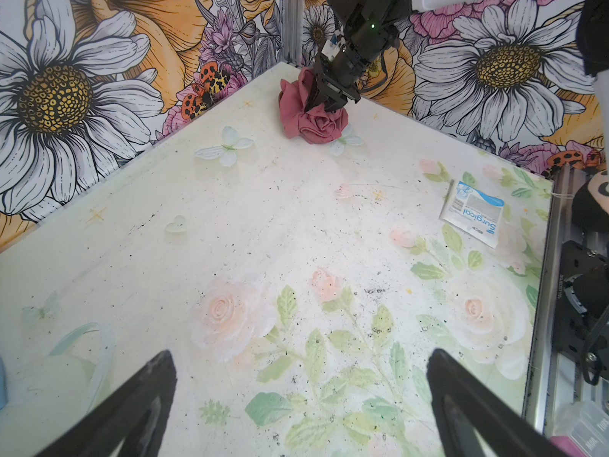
point <373, 357> depth (from camera):
0.342 m
z offset point <89, 211> from point <324, 321>:
0.067 m
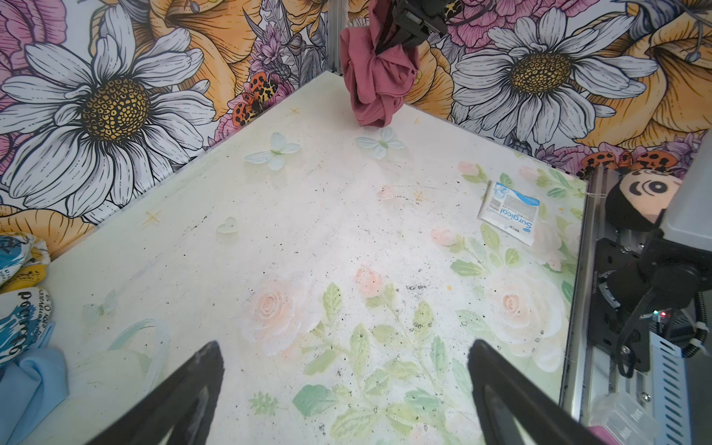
point <349, 321> depth (from camera):
0.362 m
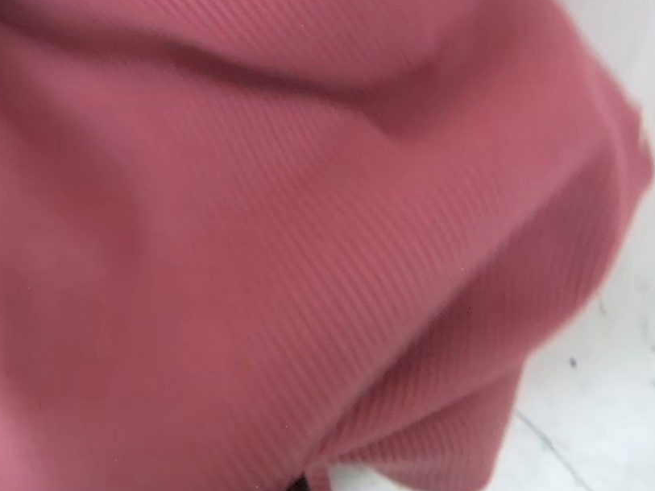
point <161, 116> depth (from camera):
0.086 m
